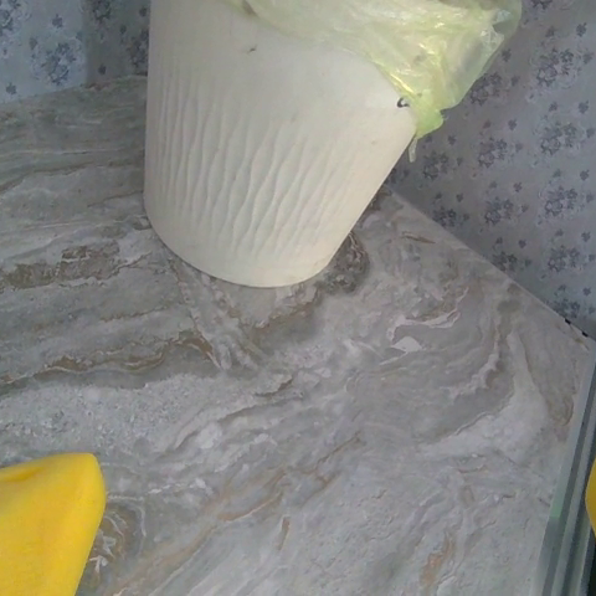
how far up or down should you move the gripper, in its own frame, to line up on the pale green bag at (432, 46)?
It's 8.4 centimetres up in the gripper's frame.
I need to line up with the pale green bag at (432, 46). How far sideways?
It's 5.6 centimetres to the right.
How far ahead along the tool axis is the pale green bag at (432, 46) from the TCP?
Estimated 28.0 centimetres.
